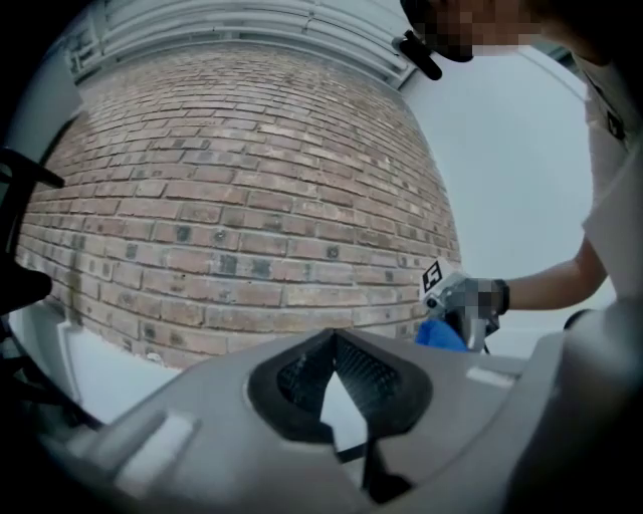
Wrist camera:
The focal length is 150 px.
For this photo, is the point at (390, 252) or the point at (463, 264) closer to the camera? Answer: Closer: the point at (390, 252)
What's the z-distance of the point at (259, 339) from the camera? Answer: Maybe 12 in.
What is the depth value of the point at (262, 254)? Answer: Approximately 13 in.
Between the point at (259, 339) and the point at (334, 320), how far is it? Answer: roughly 7 in
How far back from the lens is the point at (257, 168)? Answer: It's 14 in away.
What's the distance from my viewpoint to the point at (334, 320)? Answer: About 14 in.
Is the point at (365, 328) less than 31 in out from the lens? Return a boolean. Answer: true
